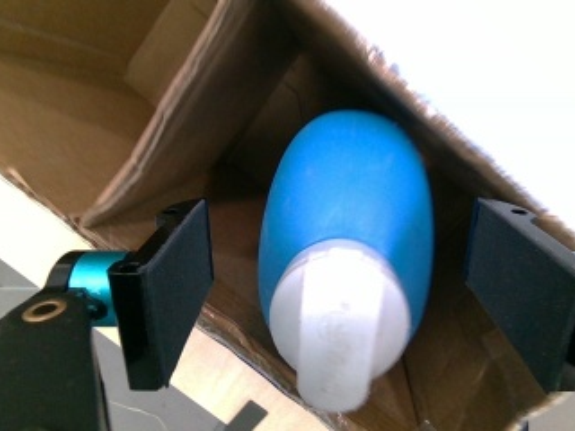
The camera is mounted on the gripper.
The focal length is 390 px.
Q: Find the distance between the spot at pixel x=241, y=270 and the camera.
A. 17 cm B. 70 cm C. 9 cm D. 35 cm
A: A. 17 cm
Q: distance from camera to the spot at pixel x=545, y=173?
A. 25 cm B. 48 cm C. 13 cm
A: A. 25 cm
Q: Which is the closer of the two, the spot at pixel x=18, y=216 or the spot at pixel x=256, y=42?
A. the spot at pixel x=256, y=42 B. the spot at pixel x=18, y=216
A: A. the spot at pixel x=256, y=42
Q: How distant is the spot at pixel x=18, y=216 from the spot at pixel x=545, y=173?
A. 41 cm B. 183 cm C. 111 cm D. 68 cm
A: A. 41 cm
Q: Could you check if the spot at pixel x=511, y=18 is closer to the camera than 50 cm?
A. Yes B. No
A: A. Yes
